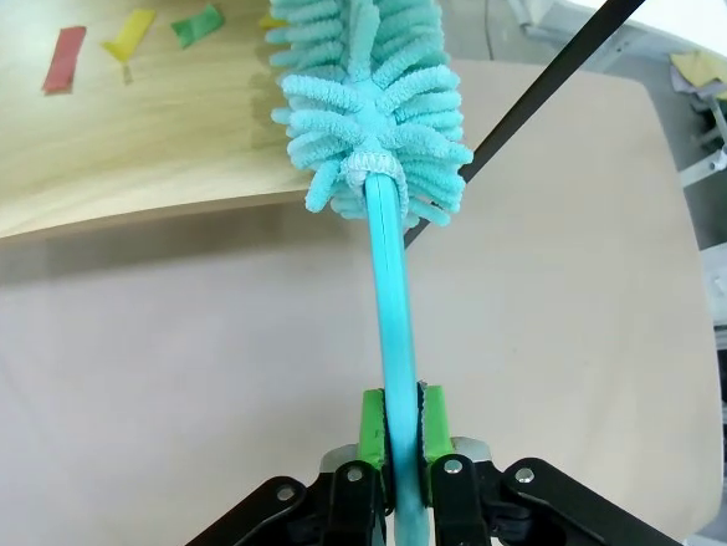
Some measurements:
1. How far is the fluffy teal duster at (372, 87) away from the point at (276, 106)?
9.2 cm
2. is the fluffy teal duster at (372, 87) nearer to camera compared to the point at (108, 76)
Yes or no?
Yes
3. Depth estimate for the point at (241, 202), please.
21.7 cm
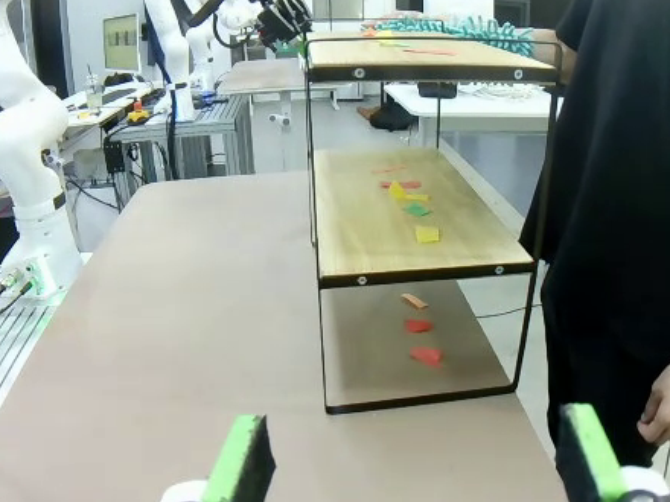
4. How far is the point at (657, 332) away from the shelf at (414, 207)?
32.4 cm
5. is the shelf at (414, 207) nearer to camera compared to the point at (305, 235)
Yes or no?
Yes
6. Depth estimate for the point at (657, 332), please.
57.1 cm
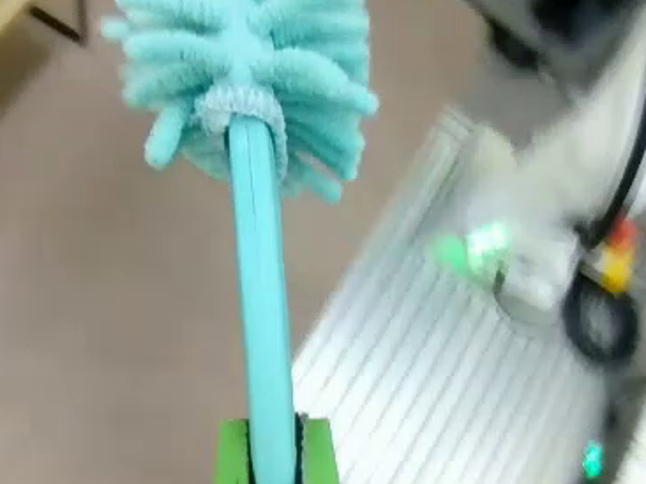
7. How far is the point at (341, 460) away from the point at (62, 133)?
52.9 cm
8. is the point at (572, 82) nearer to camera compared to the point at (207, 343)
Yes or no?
No
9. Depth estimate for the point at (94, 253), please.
62.9 cm
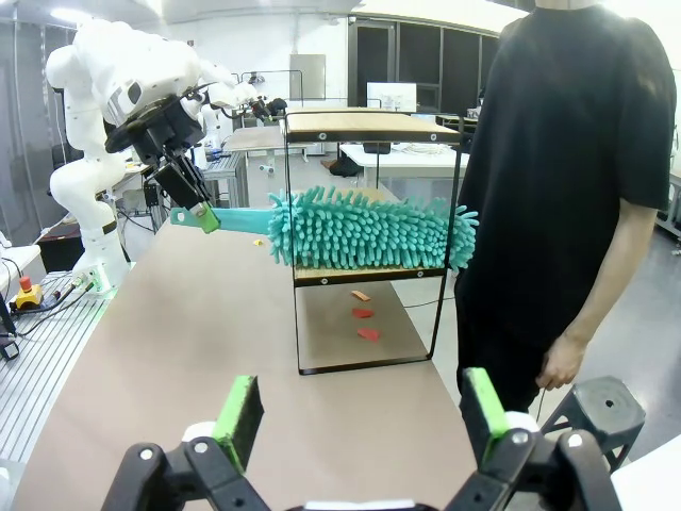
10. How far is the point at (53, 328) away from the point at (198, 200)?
81.6 cm
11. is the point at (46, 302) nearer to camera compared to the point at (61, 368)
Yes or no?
No
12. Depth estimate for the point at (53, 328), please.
88.8 cm
